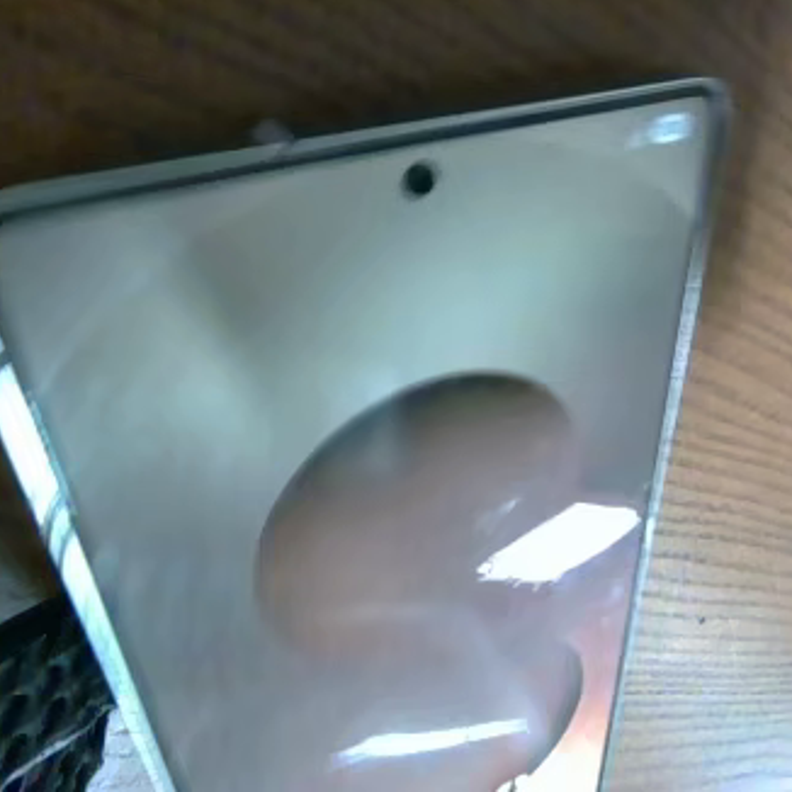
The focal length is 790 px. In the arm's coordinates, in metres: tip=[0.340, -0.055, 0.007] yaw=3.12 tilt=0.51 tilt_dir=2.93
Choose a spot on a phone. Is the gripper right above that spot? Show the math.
Phone: pixel (336, 380)
Going straight down, the gripper lands at: (423, 566)
Error right in the image: about -0.010 m
Error up in the image: about 0.033 m
Image right, in the arm's axes = (cos(yaw), sin(yaw)) = (cos(3.12), sin(3.12)) = (-1.000, 0.022)
Image up, in the arm's axes = (-sin(yaw), cos(yaw)) = (-0.022, -1.000)
Move = error right * image right + error up * image up = -0.010 * (-1.000, 0.022) + 0.033 * (-0.022, -1.000) = (0.009, -0.033) m
Goal = tip + move = (0.340, -0.055) + (0.009, -0.033) = (0.349, -0.088) m
Distance to move = sqrt(0.009^2 + (-0.033)^2) = 0.034 m
Lined up (within 0.02 m)? 0.034 >= 0.02, so no
